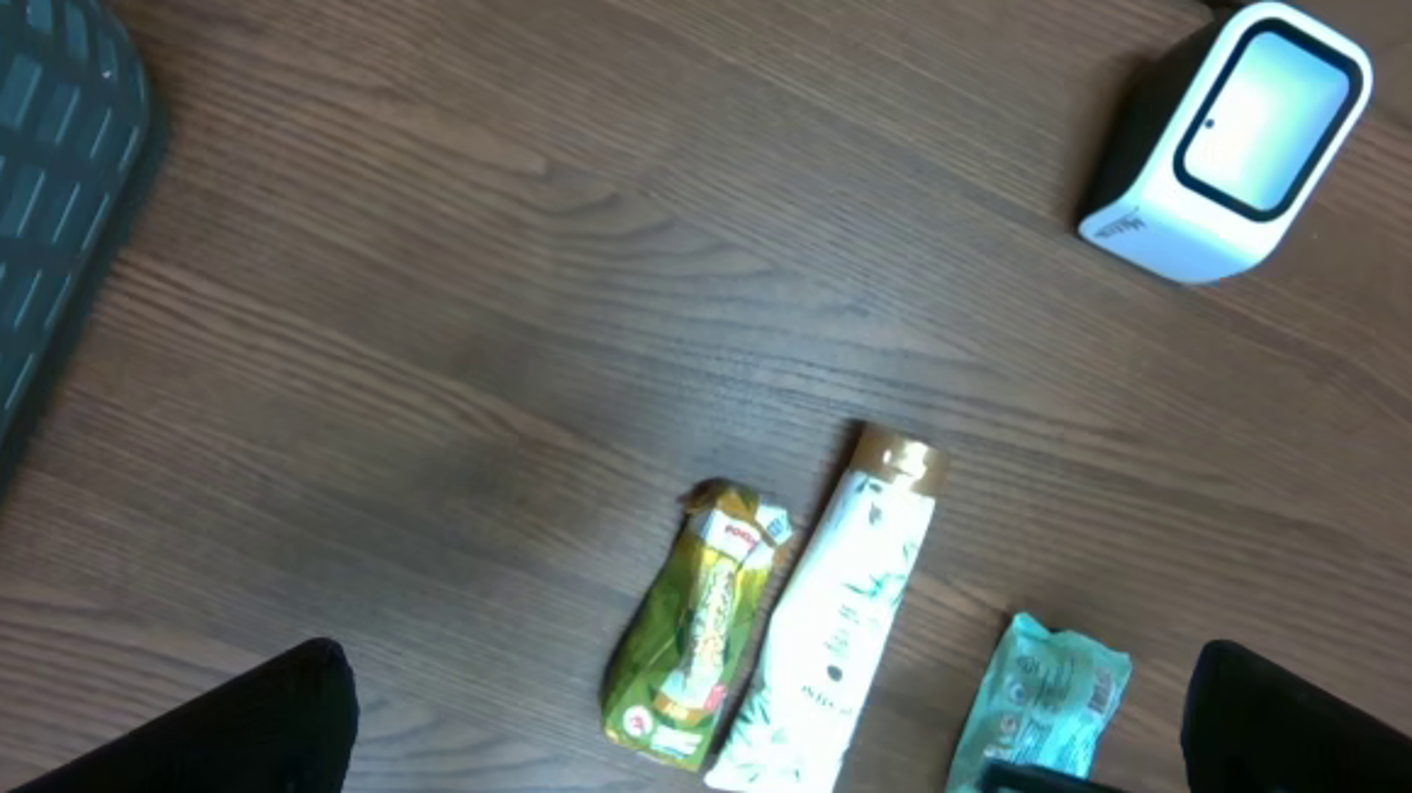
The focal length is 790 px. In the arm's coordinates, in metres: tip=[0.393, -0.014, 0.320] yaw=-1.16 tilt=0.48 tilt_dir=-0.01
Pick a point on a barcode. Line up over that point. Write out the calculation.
Barcode: at (1101, 675)
Spot straight below the gripper: (622, 459)
Offset right in the picture ≈ 0.270 m
Offset up in the picture ≈ -0.123 m
Picture right, in the arm's axes = (cos(yaw), sin(yaw)) = (cos(-1.16), sin(-1.16)) = (0.399, -0.917)
Picture up, in the arm's axes = (-sin(yaw), cos(yaw)) = (0.917, 0.399)
Move = offset right · picture right + offset up · picture up = 0.270 · (0.399, -0.917) + (-0.123) · (0.917, 0.399) = (-0.005, -0.297) m
Target = tip + move = (0.393, -0.014) + (-0.005, -0.297) = (0.388, -0.311) m
Distance to move = √((-0.005)² + (-0.297)²) = 0.297 m
Already lined up (within 0.02 m)? 0.297 ≥ 0.02, so no
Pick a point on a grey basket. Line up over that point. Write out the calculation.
Grey basket: at (66, 122)
Spot straight below the gripper: (622, 459)
Offset right in the picture ≈ -0.214 m
Offset up in the picture ≈ 0.135 m
Picture right, in the arm's axes = (cos(yaw), sin(yaw)) = (cos(-1.16), sin(-1.16)) = (0.399, -0.917)
Picture up, in the arm's axes = (-sin(yaw), cos(yaw)) = (0.917, 0.399)
Move = offset right · picture right + offset up · picture up = -0.214 · (0.399, -0.917) + 0.135 · (0.917, 0.399) = (0.038, 0.250) m
Target = tip + move = (0.393, -0.014) + (0.038, 0.250) = (0.431, 0.236) m
Distance to move = √(0.038² + 0.250²) = 0.253 m
Already lined up (within 0.02 m)? 0.253 ≥ 0.02, so no
